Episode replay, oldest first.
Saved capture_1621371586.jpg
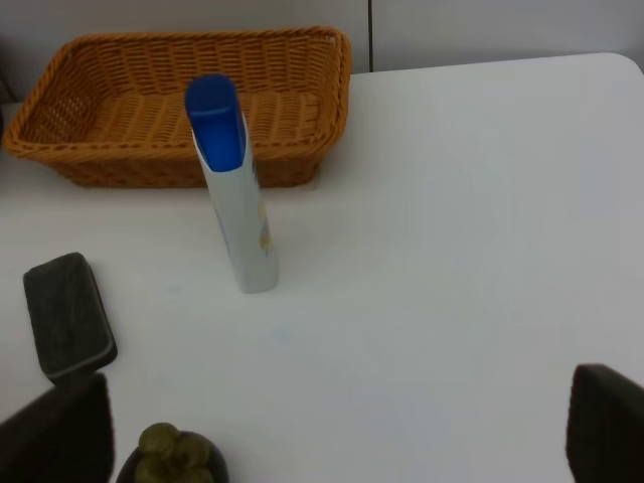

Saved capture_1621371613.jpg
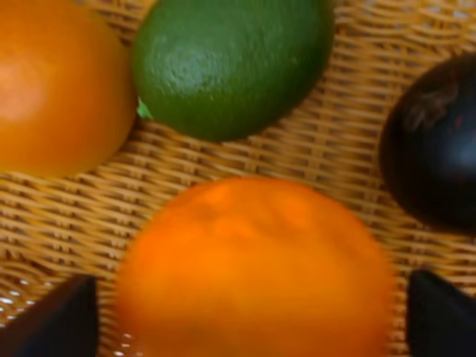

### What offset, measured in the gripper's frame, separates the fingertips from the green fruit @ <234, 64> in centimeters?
Left: 0.2cm, then up: 5.0cm, then forward: 5.8cm.

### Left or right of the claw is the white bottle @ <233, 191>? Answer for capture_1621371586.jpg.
Left.

